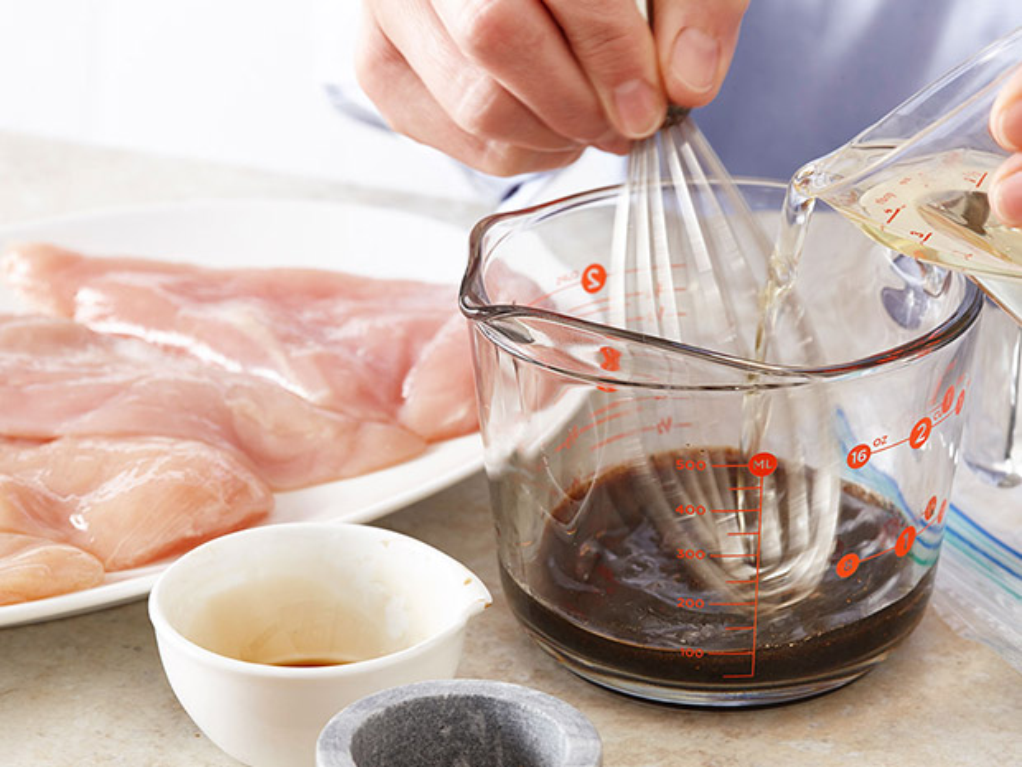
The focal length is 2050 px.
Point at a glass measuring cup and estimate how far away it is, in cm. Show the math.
Location: (679, 474)
Opposite edges: (462, 305), (932, 563)
Span in pixels = sqrt((932 - 462)^2 + (563 - 305)^2) = 536 px
Actual span ≈ 12.6 cm
Distance = focal length * actual span / span in pixels = 2050 * 12.6 / 536 = 48.2 cm
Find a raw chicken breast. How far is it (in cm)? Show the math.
Location: (440, 386)
Opposite edges: (432, 439), (454, 315)
Span in pixels = sqrt((454 - 432)^2 + (439 - 315)^2) = 126 px
Actual span ≈ 3.8 cm
Distance = focal length * actual span / span in pixels = 2050 * 3.8 / 126 = 61.8 cm
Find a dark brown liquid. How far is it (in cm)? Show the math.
Location: (703, 649)
Opposite edges: (501, 573), (923, 609)
Span in pixels = sqrt((923 - 501)^2 + (609 - 573)^2) = 424 px
Actual span ≈ 9.8 cm
Distance = focal length * actual span / span in pixels = 2050 * 9.8 / 424 = 47.4 cm
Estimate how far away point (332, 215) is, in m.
0.776
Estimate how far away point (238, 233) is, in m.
0.768
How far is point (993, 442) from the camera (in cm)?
59.2
